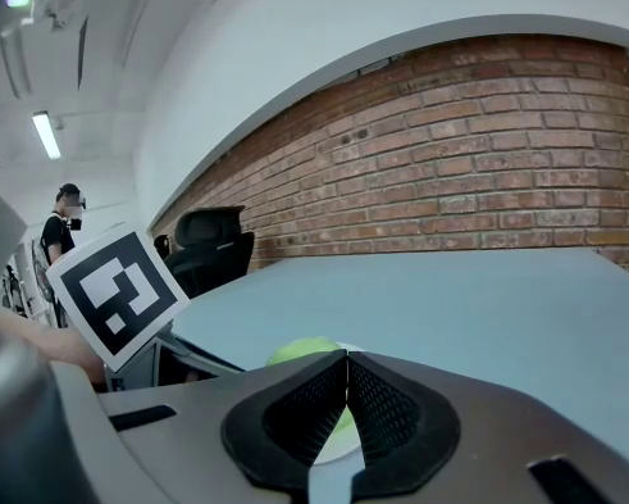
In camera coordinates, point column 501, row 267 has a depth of 32.0cm.
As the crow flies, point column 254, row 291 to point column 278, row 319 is 22.6cm.
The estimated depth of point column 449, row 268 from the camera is 40.1cm.
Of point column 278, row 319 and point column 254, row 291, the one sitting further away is point column 254, row 291.
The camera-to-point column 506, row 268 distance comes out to 30.6cm.
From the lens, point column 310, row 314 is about 37.3cm away.
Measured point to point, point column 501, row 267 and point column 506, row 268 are 1.4cm apart.
